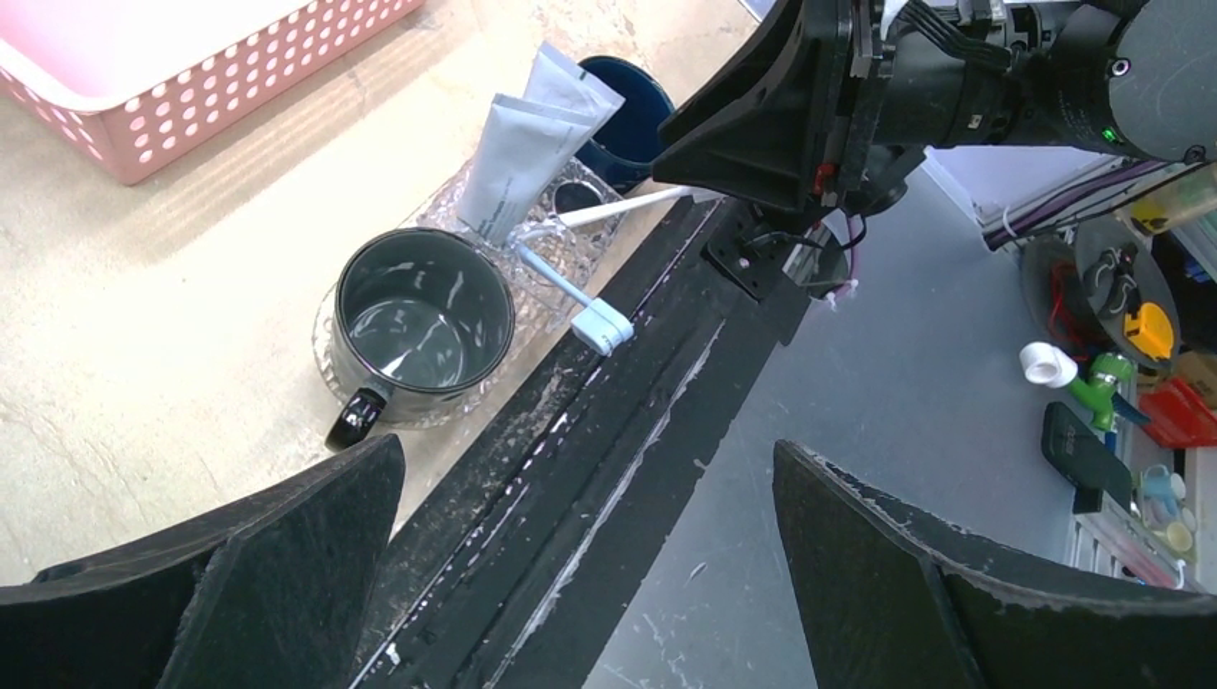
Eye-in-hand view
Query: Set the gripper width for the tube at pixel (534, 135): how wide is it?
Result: 4.2 centimetres.
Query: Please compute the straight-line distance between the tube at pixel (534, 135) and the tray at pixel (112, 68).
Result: 27.9 centimetres.
